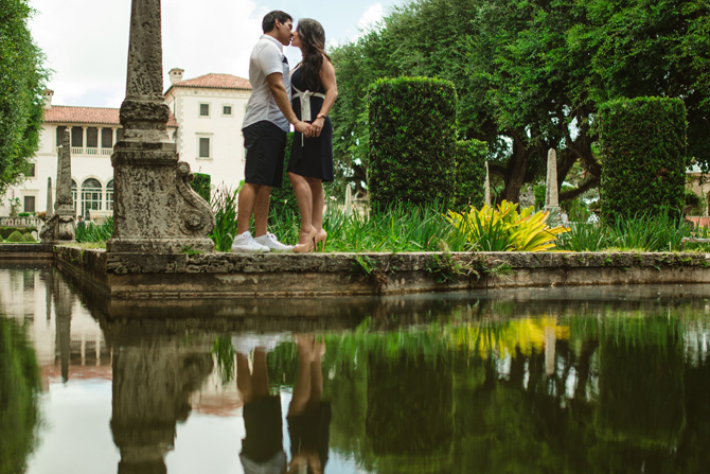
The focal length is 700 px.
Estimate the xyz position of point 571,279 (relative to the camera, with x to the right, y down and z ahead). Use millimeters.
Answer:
(2223, 440, 7374)

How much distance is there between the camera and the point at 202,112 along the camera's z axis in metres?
53.2

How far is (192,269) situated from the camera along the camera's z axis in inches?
217

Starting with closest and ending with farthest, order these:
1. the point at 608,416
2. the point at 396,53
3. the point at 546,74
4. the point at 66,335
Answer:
1. the point at 608,416
2. the point at 66,335
3. the point at 546,74
4. the point at 396,53

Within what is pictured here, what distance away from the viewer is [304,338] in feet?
11.7

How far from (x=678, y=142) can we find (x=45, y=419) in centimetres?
1219

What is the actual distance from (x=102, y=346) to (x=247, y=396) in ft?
4.14

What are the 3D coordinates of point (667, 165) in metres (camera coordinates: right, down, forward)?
(5.12, -1.17, 11.95)

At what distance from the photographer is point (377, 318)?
4.49 metres

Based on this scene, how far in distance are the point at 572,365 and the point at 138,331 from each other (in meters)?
2.21

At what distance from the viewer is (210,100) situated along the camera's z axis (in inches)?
2103

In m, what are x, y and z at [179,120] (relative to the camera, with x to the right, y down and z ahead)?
(-13.61, -9.04, 53.19)

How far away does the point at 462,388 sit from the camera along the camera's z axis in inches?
97.1

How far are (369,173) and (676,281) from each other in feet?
13.6

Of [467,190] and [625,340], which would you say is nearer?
[625,340]

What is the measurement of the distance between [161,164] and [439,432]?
4.26 metres

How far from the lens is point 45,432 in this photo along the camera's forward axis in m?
1.87

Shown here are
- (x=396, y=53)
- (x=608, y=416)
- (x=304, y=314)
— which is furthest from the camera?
(x=396, y=53)

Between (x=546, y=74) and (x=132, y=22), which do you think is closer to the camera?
(x=132, y=22)

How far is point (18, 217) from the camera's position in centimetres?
4618

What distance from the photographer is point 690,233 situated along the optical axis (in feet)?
36.9

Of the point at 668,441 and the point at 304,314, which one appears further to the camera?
the point at 304,314

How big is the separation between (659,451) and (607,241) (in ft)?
24.7
